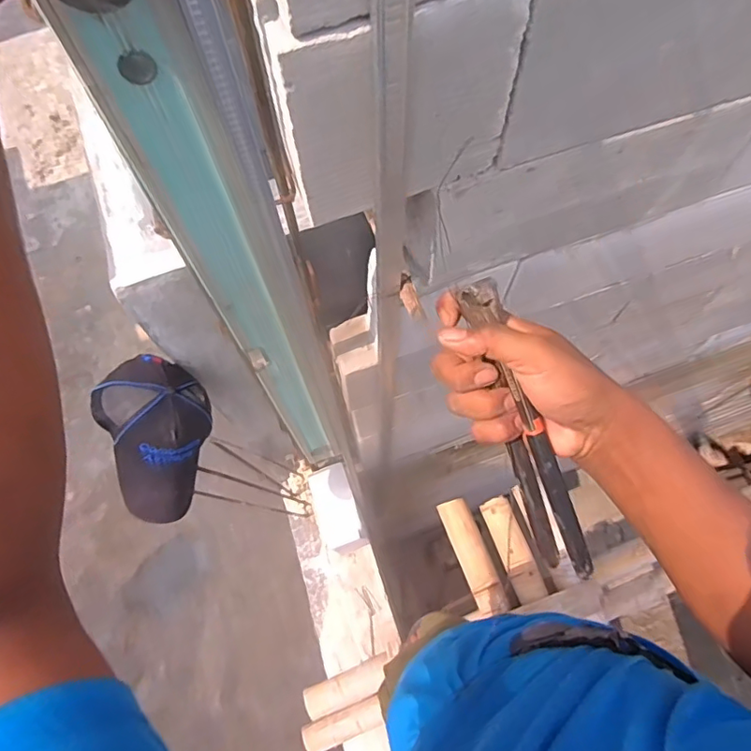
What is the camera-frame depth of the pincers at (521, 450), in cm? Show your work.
Opposite edges: (482, 279), (580, 577)
True size parallel to the image plane ≈ 22.7 cm
Apparent size = sqrt((580 - 482)^2 + (577 - 279)^2) = 314 px
Focal length ≈ 540 px
Depth = focal length * true size / apparent size = 540 * 22.7 / 314 = 39.0 cm
